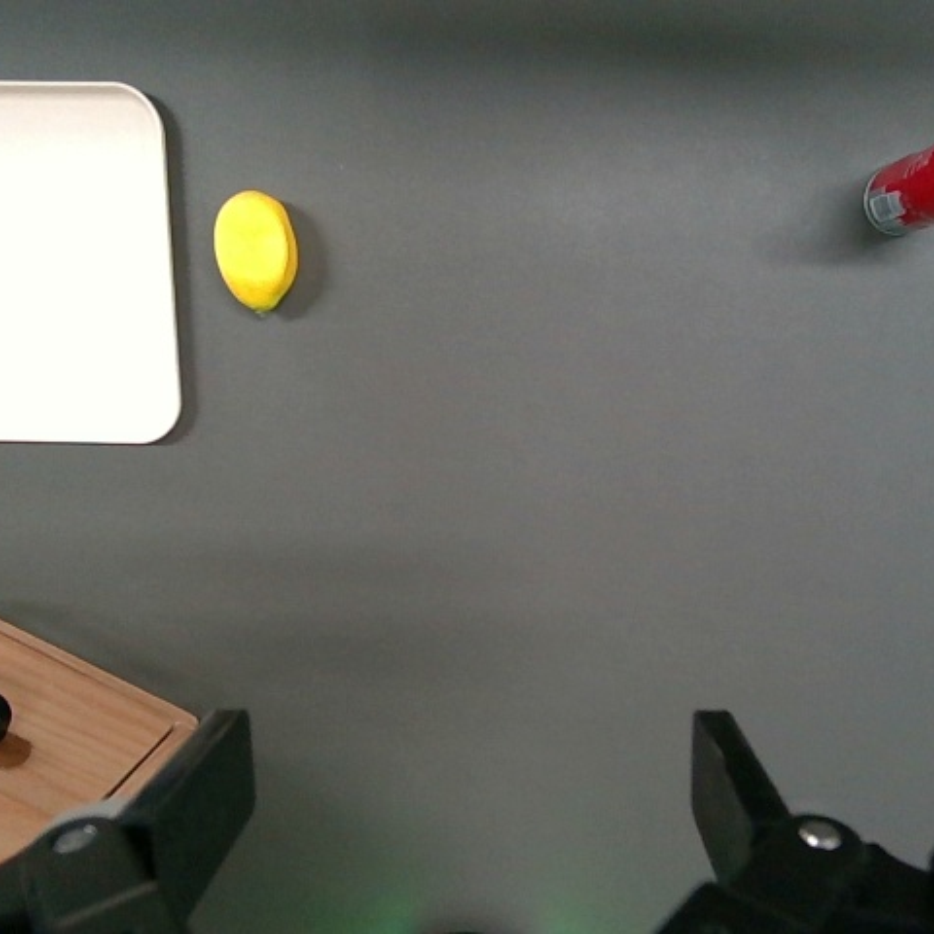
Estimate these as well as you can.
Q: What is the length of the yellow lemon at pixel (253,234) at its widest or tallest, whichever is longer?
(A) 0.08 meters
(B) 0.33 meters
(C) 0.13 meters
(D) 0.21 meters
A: A
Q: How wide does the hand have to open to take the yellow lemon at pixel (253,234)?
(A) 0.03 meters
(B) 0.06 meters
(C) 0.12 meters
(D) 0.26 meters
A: B
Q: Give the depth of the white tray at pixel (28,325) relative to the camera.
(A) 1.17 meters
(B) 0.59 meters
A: B
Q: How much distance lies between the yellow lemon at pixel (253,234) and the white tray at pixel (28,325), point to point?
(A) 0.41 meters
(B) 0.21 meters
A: B
